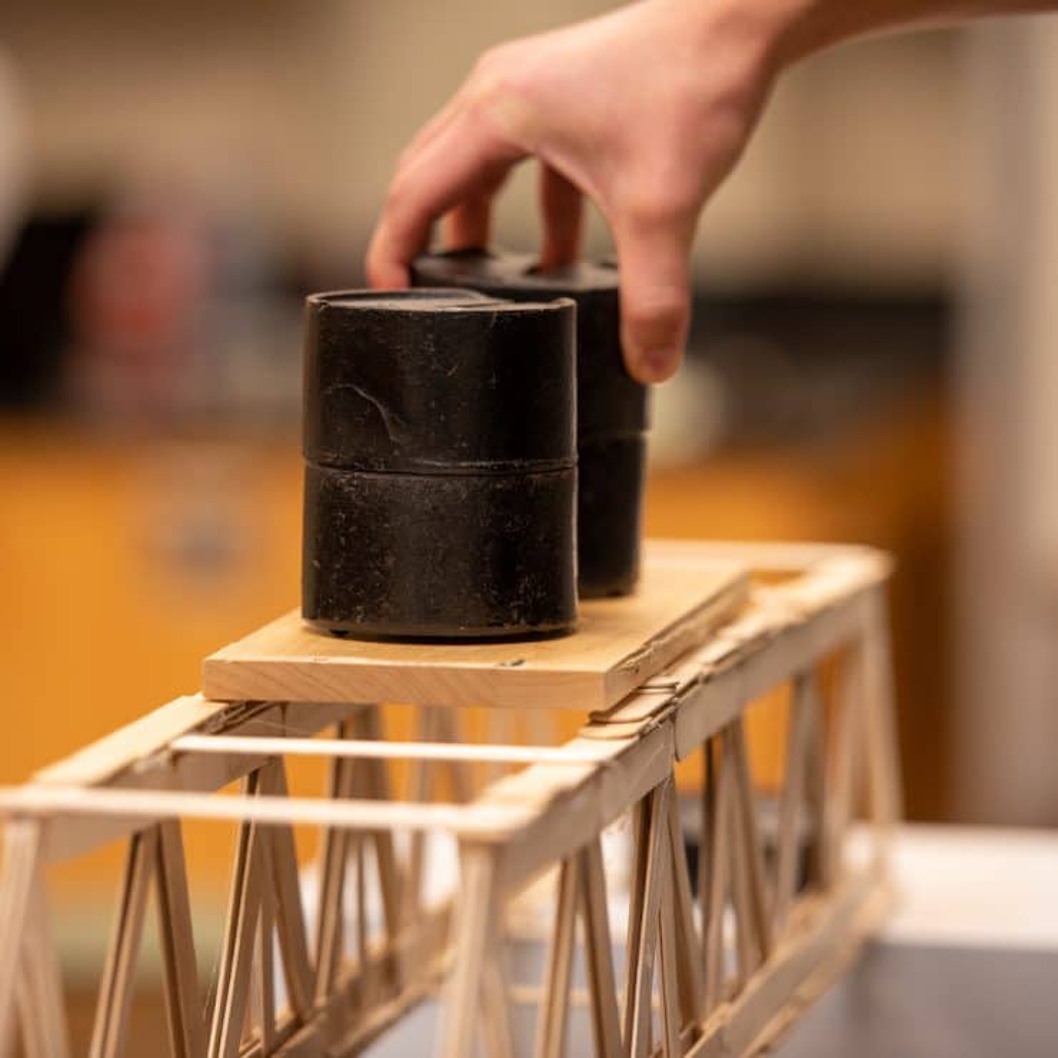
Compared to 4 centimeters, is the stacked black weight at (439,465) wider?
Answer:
Yep.
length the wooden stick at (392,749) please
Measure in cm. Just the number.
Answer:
10.8
